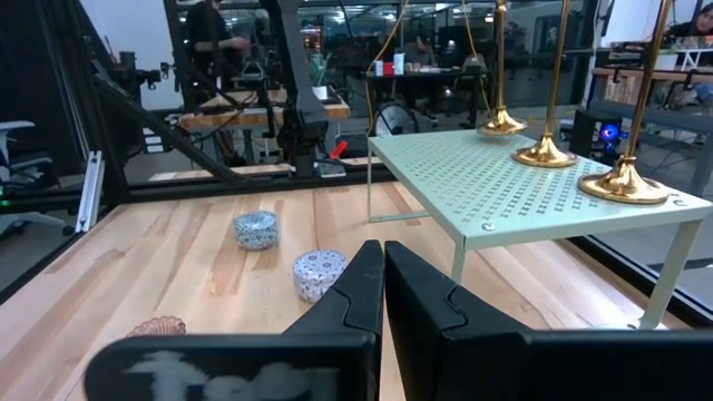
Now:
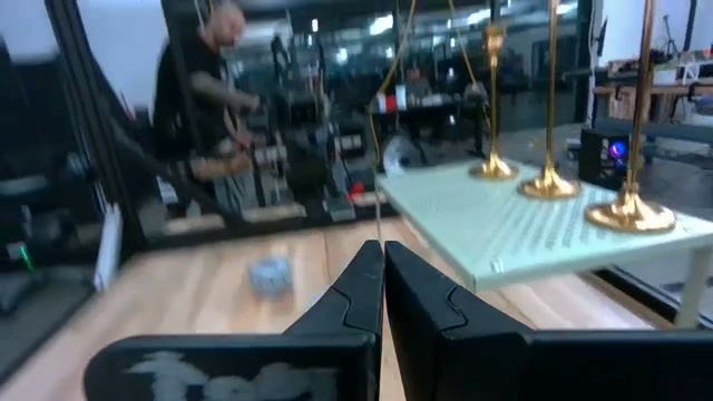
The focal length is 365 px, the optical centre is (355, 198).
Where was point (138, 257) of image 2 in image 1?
[121, 208]
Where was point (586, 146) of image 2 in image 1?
[579, 127]
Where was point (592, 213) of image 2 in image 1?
[585, 182]
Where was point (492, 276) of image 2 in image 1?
[483, 235]
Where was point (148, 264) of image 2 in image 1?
[131, 215]
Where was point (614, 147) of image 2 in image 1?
[606, 130]
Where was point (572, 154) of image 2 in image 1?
[563, 135]
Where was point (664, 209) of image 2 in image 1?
[657, 184]
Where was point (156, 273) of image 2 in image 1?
[140, 224]
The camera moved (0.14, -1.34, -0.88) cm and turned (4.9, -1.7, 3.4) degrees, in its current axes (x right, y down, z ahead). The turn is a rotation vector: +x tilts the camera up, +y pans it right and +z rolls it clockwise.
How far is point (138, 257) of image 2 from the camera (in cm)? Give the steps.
Same point in image 1: (121, 208)
Lens distortion: small
Corrected for the turn = (121, 208) rotated by (-4.9, 1.7, -3.4) degrees = (136, 252)
Shift in y = 252 − 257 = -5 px, too small to triangulate
Estimated depth ≈ 70.9 cm
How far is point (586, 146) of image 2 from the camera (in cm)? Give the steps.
Same point in image 1: (579, 127)
Lens distortion: small
Corrected for the turn = (579, 127) rotated by (-4.9, 1.7, -3.4) degrees = (587, 144)
Shift in y = 144 − 146 = -2 px, too small to triangulate
Estimated depth ≈ 332.5 cm
